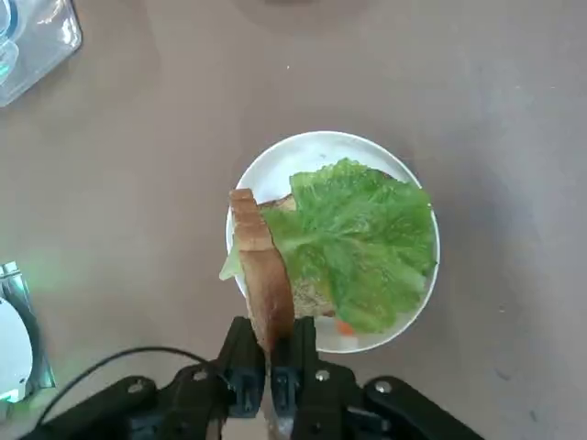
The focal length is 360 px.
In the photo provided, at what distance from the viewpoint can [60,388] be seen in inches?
20.34

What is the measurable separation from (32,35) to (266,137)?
1.062 feet

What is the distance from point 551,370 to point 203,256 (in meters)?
0.313

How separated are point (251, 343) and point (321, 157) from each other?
0.664 feet

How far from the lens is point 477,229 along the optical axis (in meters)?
0.259

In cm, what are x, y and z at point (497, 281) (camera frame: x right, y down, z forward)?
(14.7, 4.3, 25.8)

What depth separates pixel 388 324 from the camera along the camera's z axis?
0.777 feet

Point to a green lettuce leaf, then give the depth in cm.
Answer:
(362, 247), 24.9 cm

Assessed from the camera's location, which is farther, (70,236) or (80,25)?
(70,236)

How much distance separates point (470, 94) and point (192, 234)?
0.930 ft

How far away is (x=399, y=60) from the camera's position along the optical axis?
267mm

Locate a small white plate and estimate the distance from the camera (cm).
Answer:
(316, 142), 28.7 cm

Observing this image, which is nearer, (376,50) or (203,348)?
(376,50)

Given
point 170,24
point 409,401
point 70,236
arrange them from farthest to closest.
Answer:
point 70,236 > point 170,24 > point 409,401

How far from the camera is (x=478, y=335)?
268mm

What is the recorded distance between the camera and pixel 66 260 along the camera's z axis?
47.2 centimetres

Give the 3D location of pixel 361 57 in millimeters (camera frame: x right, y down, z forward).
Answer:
(52, -132, 278)

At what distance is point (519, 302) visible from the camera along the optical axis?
9.98 inches

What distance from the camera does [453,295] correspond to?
0.272 meters
